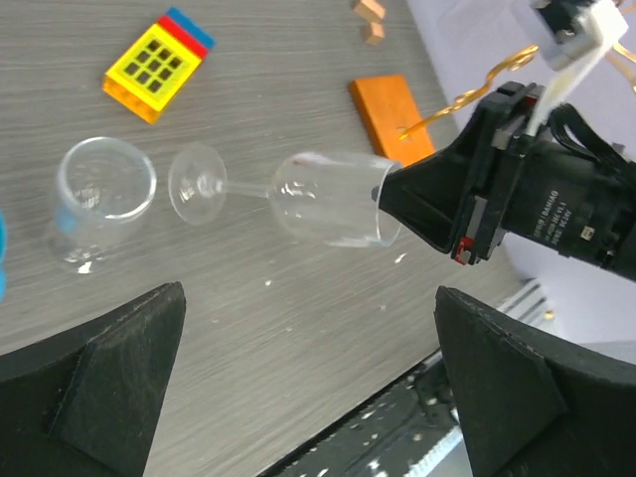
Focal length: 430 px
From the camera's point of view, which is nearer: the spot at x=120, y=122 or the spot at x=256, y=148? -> the spot at x=120, y=122
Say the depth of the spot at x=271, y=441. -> 48.2 centimeters
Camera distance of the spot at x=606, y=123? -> 69.2 centimeters
